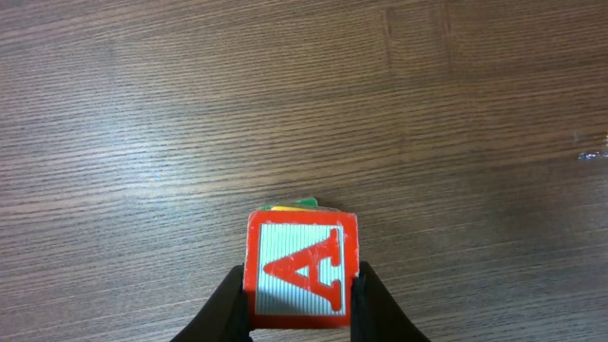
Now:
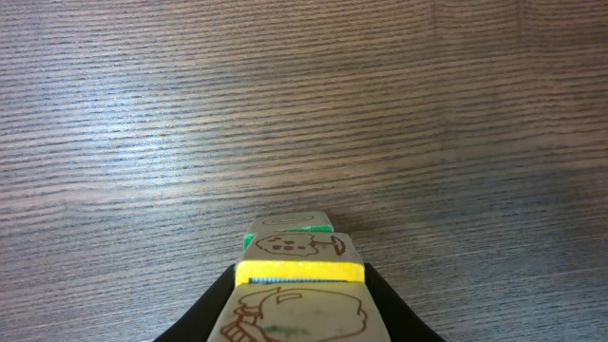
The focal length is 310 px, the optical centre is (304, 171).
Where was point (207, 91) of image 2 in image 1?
[228, 115]
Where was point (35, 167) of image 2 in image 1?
[105, 172]
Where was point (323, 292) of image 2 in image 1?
moved
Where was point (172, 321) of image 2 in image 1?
[202, 286]
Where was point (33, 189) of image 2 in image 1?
[103, 188]
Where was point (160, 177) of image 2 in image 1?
[194, 177]
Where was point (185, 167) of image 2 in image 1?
[213, 170]
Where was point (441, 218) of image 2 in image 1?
[401, 204]
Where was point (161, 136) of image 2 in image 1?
[196, 148]
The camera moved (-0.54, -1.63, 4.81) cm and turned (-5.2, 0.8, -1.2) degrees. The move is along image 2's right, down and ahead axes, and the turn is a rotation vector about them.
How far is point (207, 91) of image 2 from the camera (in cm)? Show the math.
Same point in image 1: (228, 115)
Lens distortion: small
Corrected for the turn = (228, 115) rotated by (5.2, -0.8, 1.2) degrees = (223, 83)
Parallax in x = 223 - 207 = 16 px
Pixels from centre = 223 - 304 = -81 px
Depth = (focal length × move right - pixels from centre × move ahead) / parallax = (310 × (-0.54) - (-81) × 4.81) / 16 = (-167.4 - (-389.61)) / 16 = 222.21 / 16 = 13.9 cm
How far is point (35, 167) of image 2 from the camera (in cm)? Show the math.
Same point in image 1: (105, 172)
Lens distortion: small
Corrected for the turn = (105, 172) rotated by (5.2, -0.8, 1.2) degrees = (98, 139)
Parallax in x = 98 - 35 = 63 px
Pixels from centre = 98 - 304 = -206 px
Depth = (focal length × move right - pixels from centre × move ahead) / parallax = (310 × (-0.54) - (-206) × 4.81) / 63 = (-167.4 - (-990.86)) / 63 = 823.46 / 63 = 13.1 cm
